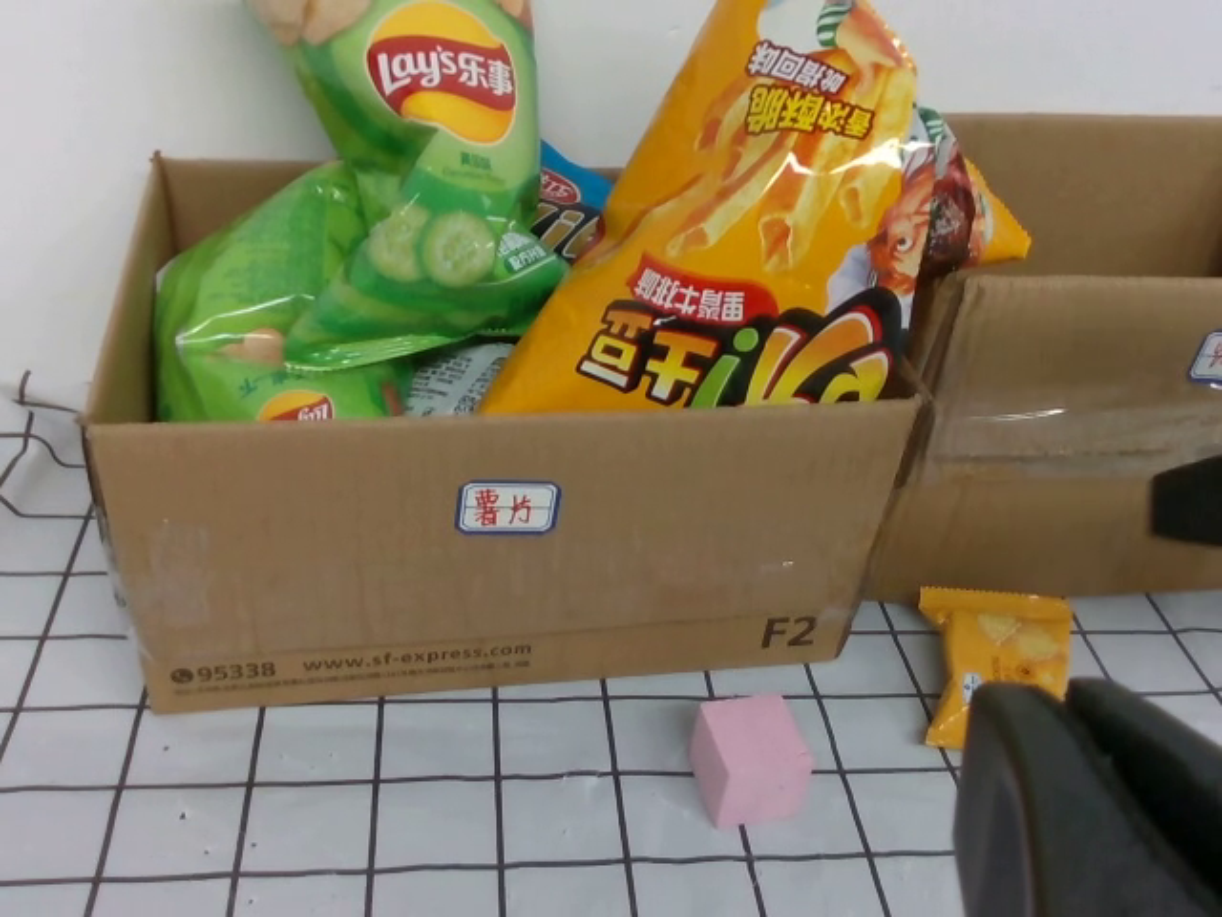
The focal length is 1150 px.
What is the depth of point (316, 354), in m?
0.456
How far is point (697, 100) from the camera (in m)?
0.453
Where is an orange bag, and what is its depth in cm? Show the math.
Position in the image: (787, 199)
Edge pixels: (623, 175), (902, 338)
Span in pixels = √((902 - 623)² + (338 - 175)²) = 323 px
Actual span ≈ 13.5 cm
Distance from the camera = focal length · actual span / span in pixels = 1150 · 13.5 / 323 = 48.1 cm
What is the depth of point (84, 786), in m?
0.464
